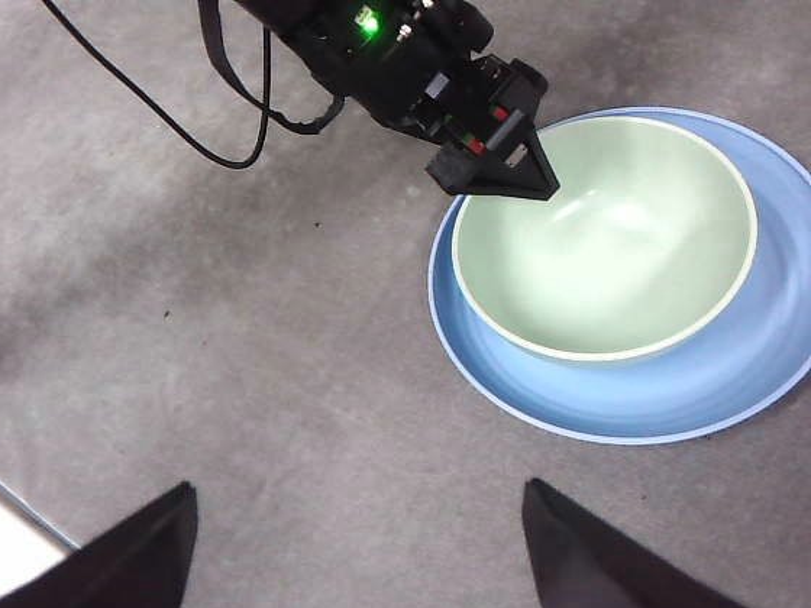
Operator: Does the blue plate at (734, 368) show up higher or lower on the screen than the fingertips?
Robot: Higher
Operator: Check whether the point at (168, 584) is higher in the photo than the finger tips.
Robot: No
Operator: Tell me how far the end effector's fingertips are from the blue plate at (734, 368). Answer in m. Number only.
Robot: 0.268
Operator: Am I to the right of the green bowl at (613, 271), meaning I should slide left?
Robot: No
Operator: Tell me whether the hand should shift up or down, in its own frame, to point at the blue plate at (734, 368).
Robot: down
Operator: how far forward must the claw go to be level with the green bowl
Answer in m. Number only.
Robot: 0.249
